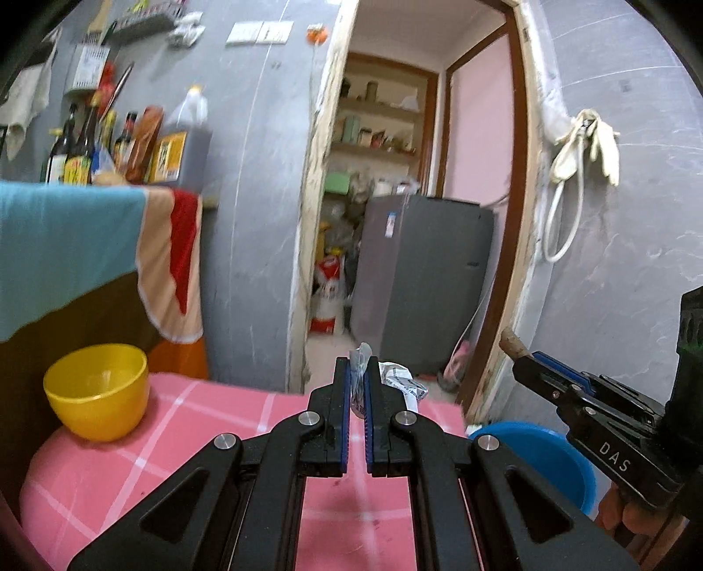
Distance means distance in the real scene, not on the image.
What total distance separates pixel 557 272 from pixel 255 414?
97.6 centimetres

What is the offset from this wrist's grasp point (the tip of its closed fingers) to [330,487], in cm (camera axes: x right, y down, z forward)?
(-2.1, 14.3, 7.4)

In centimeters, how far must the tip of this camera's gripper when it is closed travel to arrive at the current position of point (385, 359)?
111.5

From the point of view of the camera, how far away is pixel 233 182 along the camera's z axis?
1.826ft

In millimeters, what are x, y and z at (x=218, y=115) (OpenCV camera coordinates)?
(-333, -445, 494)

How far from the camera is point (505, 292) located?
852 millimetres

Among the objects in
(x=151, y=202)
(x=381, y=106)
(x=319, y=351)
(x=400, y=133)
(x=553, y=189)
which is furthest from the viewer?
(x=400, y=133)

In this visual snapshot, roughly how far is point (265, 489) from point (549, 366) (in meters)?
0.170

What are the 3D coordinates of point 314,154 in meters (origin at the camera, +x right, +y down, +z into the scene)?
(-0.094, -0.342, 0.585)

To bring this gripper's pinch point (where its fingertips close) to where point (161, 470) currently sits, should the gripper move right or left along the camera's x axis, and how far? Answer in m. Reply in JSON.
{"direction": "left", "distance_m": 0.175}

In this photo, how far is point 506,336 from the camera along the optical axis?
15.8 centimetres

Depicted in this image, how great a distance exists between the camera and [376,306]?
124.2cm

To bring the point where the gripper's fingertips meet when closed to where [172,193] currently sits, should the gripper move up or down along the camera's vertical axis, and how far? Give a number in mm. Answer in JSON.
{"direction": "up", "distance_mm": 192}

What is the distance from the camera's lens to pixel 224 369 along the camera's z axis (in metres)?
0.691

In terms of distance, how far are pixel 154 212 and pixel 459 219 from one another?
110.4 cm

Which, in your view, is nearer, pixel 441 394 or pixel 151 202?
pixel 151 202

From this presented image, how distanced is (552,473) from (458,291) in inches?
36.80

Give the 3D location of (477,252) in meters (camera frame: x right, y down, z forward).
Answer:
(0.574, -0.202, 1.144)

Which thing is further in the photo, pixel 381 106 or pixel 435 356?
pixel 381 106

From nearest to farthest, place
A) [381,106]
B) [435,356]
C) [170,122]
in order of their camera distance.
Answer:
[170,122] < [435,356] < [381,106]

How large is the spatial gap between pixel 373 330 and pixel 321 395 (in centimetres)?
118.6

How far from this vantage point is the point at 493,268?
1132 millimetres

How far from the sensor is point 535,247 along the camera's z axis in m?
0.749

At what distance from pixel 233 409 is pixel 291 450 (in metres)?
0.263

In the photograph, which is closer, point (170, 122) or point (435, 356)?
point (170, 122)

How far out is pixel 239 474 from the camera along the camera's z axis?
0.198ft

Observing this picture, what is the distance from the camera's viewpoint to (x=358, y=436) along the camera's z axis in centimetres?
27.8
